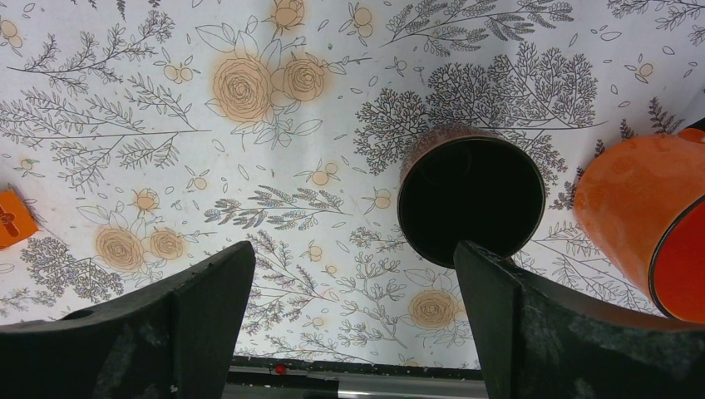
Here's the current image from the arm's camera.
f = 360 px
Q: From this camera angle, which side of the orange cup @ [639, 193] should you avoid searching to find the mug @ [470, 189]: left or right?
A: right
Q: If the image were rotated 180 degrees, which side of the orange cup @ [639, 193] would the mug @ [470, 189] be on, left or right?
A: right
